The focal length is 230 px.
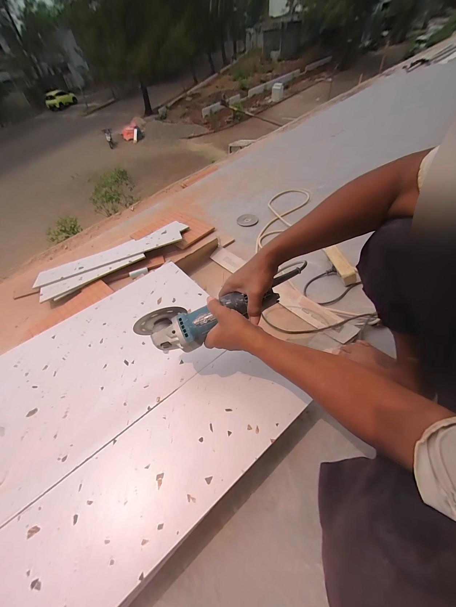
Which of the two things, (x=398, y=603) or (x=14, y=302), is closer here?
(x=398, y=603)

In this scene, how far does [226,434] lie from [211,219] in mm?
981

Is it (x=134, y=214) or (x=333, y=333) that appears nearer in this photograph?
(x=333, y=333)

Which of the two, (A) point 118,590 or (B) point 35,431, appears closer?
(A) point 118,590

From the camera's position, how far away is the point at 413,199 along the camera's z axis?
29.3 cm

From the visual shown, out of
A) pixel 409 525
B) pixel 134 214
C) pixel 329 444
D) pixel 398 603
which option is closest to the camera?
pixel 398 603

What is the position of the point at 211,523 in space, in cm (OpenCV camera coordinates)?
(-3.2, 42.1, 44.8)

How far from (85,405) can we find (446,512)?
582 millimetres

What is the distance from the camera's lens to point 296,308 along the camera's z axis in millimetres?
741

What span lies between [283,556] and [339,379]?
379 millimetres

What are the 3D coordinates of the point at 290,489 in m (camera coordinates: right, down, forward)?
(0.125, 0.377, 0.474)

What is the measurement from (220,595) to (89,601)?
210 mm

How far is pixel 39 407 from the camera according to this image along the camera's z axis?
510 millimetres

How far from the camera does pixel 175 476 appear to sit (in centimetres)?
41.5

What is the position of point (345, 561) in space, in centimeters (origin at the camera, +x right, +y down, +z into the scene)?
(8.8, 19.5, 17.7)

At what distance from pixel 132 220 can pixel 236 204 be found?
544 millimetres

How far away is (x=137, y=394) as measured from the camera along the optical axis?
51.1 centimetres

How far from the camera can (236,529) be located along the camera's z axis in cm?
44.2

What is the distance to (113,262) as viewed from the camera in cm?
90.6

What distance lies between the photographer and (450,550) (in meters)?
0.162

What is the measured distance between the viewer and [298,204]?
1.126 m

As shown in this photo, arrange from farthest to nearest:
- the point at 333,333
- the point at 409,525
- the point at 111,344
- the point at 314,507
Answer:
1. the point at 333,333
2. the point at 111,344
3. the point at 314,507
4. the point at 409,525

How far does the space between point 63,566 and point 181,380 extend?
0.316 meters
